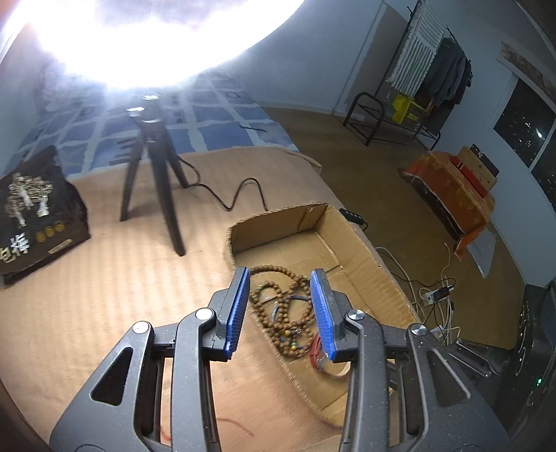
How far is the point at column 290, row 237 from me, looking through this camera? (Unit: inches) Approximately 13.0 in
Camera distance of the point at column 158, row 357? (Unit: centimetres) Approximately 5.9 cm
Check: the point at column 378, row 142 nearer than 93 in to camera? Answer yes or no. Yes
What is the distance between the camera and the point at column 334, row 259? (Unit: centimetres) Approximately 32.4 cm
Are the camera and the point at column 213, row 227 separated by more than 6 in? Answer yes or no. Yes
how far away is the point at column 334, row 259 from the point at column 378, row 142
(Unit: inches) Approximately 72.6 in
